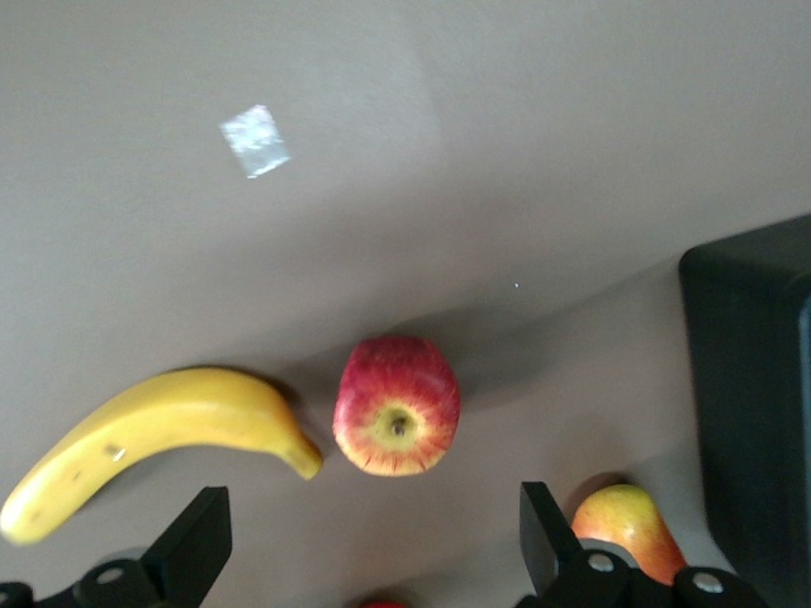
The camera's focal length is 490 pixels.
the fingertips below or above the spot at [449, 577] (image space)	Above.
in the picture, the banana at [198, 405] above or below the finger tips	Above.
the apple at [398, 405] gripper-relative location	5mm to the right, 10mm up and 73mm forward.
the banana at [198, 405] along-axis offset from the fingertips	96mm.
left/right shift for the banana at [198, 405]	102mm to the left.
